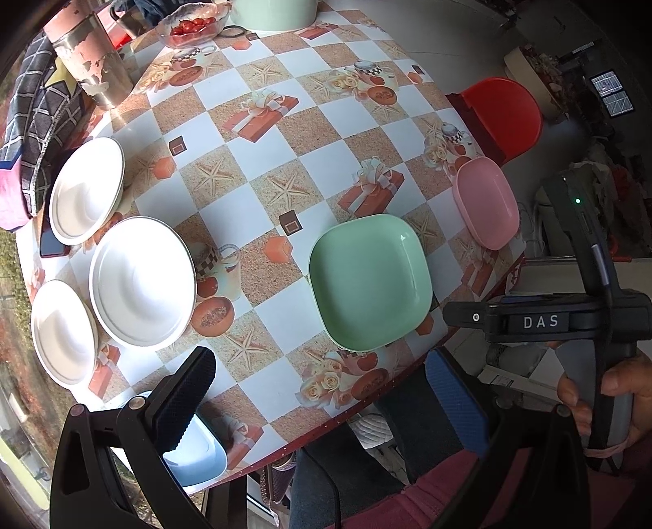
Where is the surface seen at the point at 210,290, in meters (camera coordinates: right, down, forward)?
(-0.124, 0.015, 0.264)

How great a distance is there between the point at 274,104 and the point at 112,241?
26.6 centimetres

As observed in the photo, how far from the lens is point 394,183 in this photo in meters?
0.316

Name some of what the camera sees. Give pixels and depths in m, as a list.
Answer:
- blue plate [200, 448]: 0.251 m

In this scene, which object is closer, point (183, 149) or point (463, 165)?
point (183, 149)

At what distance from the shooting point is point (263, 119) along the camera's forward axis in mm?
277

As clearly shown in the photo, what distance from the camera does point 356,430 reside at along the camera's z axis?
2.223 feet

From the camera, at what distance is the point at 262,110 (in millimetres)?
276

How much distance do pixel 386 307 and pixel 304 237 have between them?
5.22 inches

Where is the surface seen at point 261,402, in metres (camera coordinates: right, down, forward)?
(-0.073, 0.152, 0.274)

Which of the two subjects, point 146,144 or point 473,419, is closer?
point 473,419

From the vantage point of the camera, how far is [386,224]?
29.2cm

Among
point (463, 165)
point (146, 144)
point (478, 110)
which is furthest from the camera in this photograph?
point (478, 110)

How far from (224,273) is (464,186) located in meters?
0.373

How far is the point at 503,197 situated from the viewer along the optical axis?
35.1 centimetres

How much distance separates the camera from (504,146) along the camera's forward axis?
0.707 m

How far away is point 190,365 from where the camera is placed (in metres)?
0.090

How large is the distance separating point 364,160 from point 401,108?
0.463 feet
